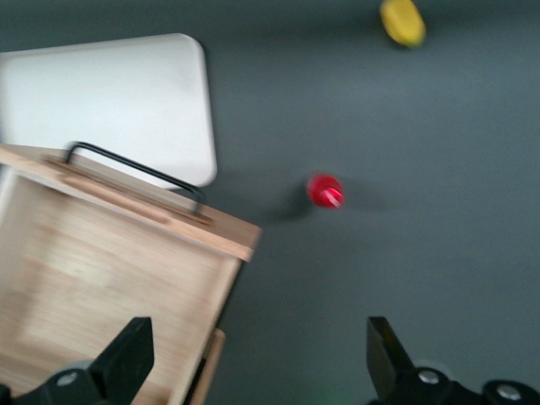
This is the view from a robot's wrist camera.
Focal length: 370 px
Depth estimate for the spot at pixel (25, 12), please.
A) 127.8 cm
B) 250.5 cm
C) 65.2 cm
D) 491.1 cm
C)
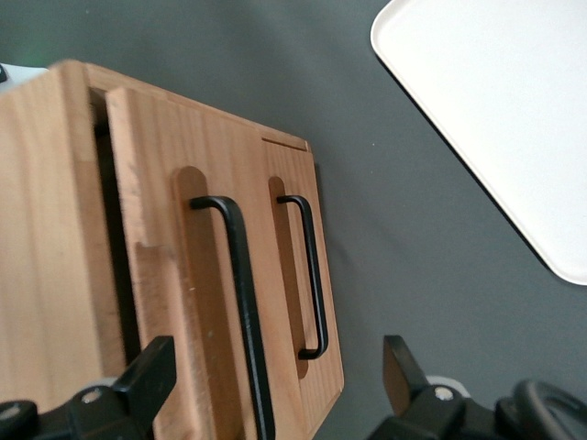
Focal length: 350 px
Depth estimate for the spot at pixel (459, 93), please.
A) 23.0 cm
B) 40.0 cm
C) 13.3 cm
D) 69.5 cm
B)
